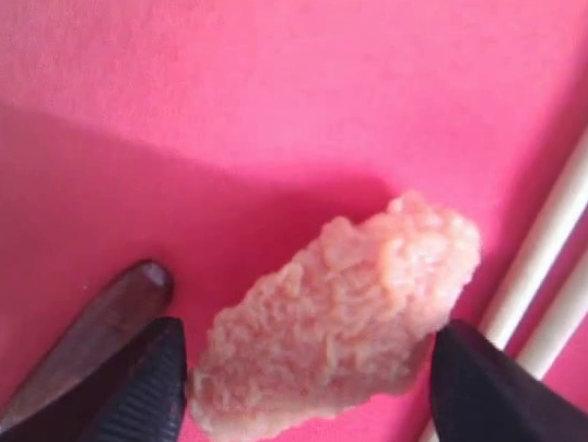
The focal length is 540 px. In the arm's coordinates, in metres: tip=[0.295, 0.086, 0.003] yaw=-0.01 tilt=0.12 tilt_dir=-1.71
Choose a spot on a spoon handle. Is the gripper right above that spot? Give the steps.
Spoon handle: at (92, 339)
Where the gripper would land: (314, 358)
Error right in the picture ≈ -0.053 m
Error up in the picture ≈ -0.003 m
Picture right, in the arm's axes = (cos(yaw), sin(yaw)) = (cos(-0.01), sin(-0.01)) = (1.000, -0.010)
Picture up, in the arm's axes = (-sin(yaw), cos(yaw)) = (0.010, 1.000)
Move = error right × picture right + error up × picture up = -0.053 × (1.000, -0.010) + (-0.003) × (0.010, 1.000) = (-0.053, -0.002) m
Goal = tip + move = (0.295, 0.086) + (-0.053, -0.002) = (0.242, 0.084) m
Length of the move = √((-0.053)² + (-0.002)²) = 0.053 m
Lined up (within 0.02 m)? 0.053 ≥ 0.02, so no
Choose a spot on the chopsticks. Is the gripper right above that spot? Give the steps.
Chopsticks: at (567, 200)
Where the gripper would land: (314, 358)
Error right in the picture ≈ 0.051 m
Error up in the picture ≈ 0.037 m
Picture right, in the arm's axes = (cos(yaw), sin(yaw)) = (cos(-0.01), sin(-0.01)) = (1.000, -0.010)
Picture up, in the arm's axes = (-sin(yaw), cos(yaw)) = (0.010, 1.000)
Move = error right × picture right + error up × picture up = 0.051 × (1.000, -0.010) + 0.037 × (0.010, 1.000) = (0.051, 0.036) m
Goal = tip + move = (0.295, 0.086) + (0.051, 0.036) = (0.346, 0.122) m
Length of the move = √(0.051² + 0.036²) = 0.062 m
Lined up (within 0.02 m)? 0.062 ≥ 0.02, so no
